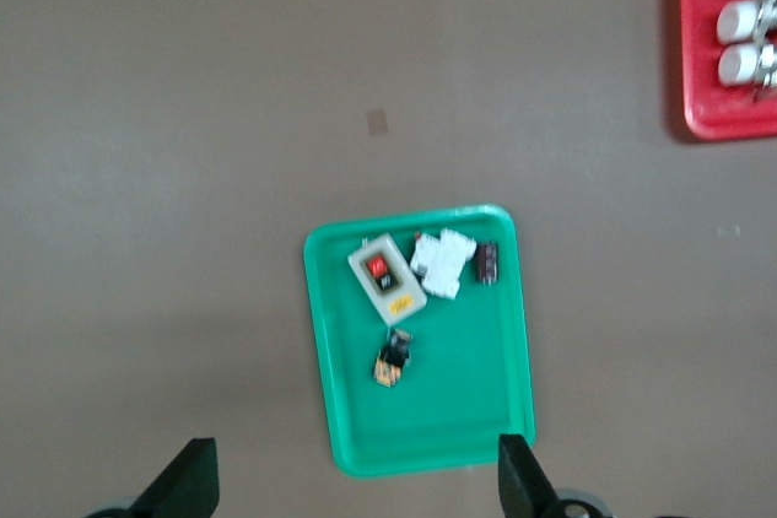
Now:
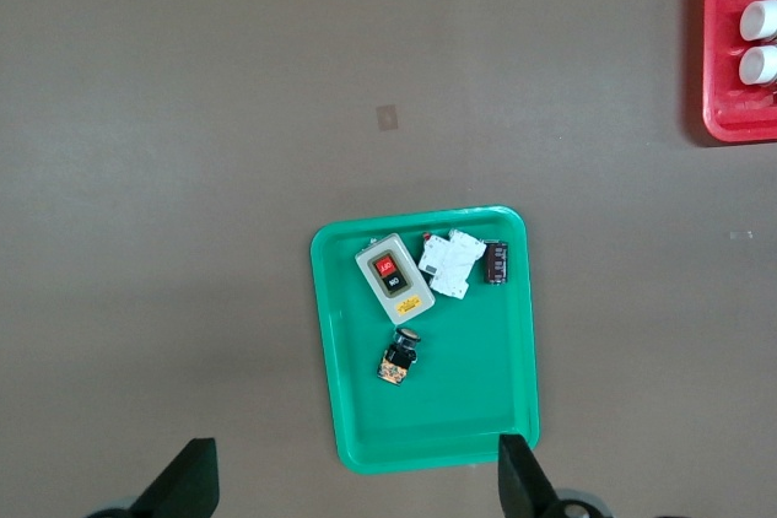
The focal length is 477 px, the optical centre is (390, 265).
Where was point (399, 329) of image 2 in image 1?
[393, 330]
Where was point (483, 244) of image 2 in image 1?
[473, 243]
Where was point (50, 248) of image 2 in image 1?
[47, 255]
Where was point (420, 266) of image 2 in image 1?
[412, 266]
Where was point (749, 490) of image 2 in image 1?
[748, 488]
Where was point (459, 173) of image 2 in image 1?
[449, 175]
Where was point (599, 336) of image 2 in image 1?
[592, 334]
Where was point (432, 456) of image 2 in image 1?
[428, 457]
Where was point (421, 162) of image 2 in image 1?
[411, 165]
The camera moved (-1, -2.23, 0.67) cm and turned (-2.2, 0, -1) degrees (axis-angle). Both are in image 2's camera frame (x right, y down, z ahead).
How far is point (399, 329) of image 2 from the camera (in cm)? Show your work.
Same point in image 1: (393, 330)
Lens distortion: small
Without the rotation = (393, 330) rotated by (2.2, 0, 1) degrees = (392, 311)
Shift in y = 311 - 329 = -18 px
Pixels from centre = 311 - 265 = 46 px
Depth = (focal length * move down - pixels from centre * move ahead) / shift = (477 * (-2.23) - 46 * 0.67) / (-18) = (-1063.71 - 30.82) / (-18) = -1094.53 / (-18) = 60.8 cm
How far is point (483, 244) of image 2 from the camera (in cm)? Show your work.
Same point in image 1: (473, 243)
Lens distortion: small
Without the rotation = (473, 243) rotated by (2.2, 0, 1) degrees = (474, 226)
Shift in y = 226 - 244 = -18 px
Pixels from centre = 226 - 265 = -39 px
Depth = (focal length * move down - pixels from centre * move ahead) / shift = (477 * (-2.23) - (-39) * 0.67) / (-18) = (-1063.71 - (-26.13)) / (-18) = -1037.58 / (-18) = 57.6 cm
